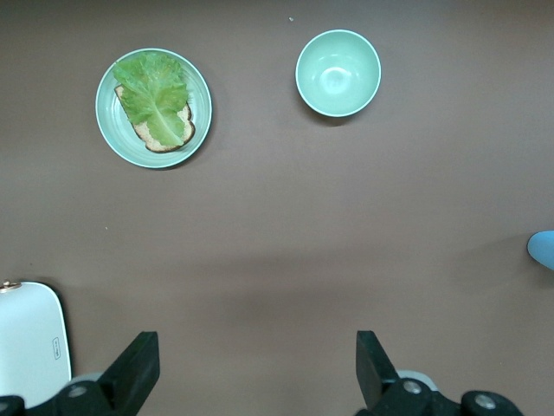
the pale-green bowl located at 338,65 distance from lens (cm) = 56.6
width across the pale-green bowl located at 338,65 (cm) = 13.5
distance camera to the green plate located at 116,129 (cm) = 58.2
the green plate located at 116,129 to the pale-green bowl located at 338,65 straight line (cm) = 39.8
